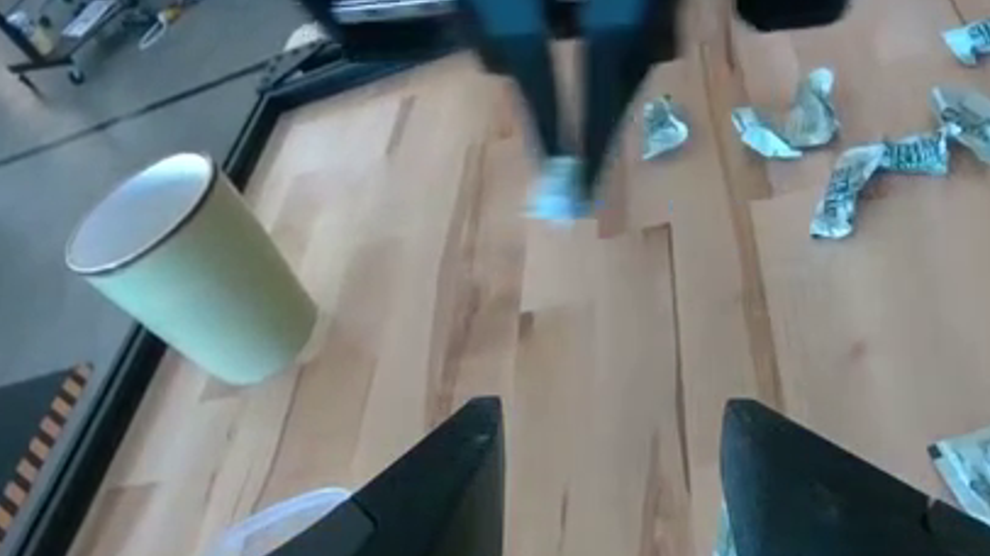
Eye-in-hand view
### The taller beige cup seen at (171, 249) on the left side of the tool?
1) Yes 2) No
1)

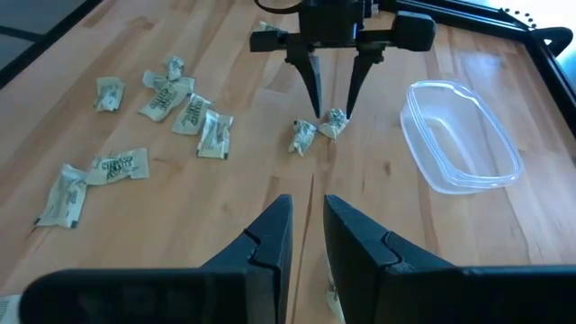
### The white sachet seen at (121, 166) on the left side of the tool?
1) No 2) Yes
2)

